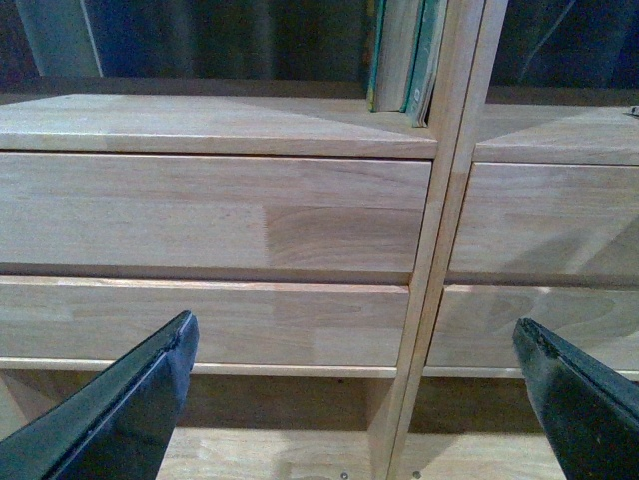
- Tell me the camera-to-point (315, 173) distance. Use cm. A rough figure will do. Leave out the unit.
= 39
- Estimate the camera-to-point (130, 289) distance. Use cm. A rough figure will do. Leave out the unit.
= 47
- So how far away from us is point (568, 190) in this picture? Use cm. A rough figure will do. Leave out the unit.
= 40
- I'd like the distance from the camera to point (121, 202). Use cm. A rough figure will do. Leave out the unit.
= 41
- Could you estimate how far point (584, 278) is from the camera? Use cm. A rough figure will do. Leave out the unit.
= 46
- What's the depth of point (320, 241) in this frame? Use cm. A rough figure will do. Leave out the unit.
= 43
